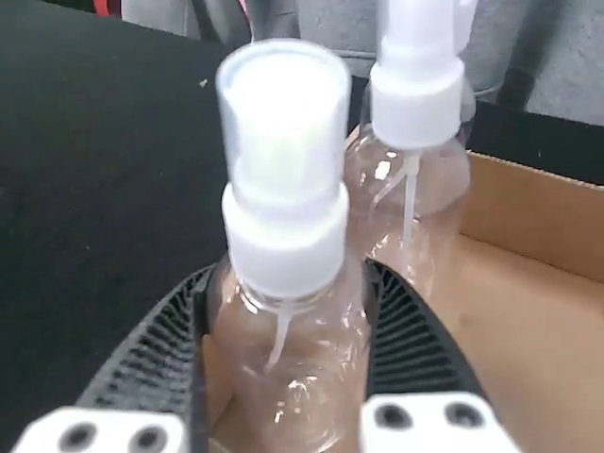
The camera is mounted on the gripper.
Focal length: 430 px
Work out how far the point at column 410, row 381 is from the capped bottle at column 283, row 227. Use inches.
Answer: Approx. 1.7 inches
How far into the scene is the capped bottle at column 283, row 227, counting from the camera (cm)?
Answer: Approx. 8.0 centimeters
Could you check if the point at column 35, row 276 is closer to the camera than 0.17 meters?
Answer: No
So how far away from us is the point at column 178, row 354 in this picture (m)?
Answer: Approx. 0.086 meters
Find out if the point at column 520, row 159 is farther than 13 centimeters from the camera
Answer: Yes
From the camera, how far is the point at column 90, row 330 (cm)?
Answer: Approx. 20.3 centimeters
